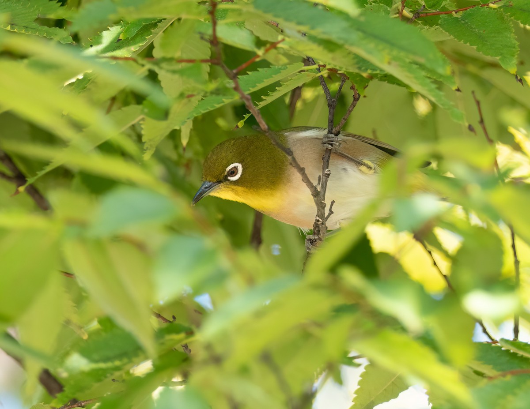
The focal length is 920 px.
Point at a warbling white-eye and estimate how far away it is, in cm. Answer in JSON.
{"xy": [282, 181], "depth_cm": 39.4}
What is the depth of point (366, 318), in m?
0.220
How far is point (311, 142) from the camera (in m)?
0.398
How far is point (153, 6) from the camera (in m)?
0.236
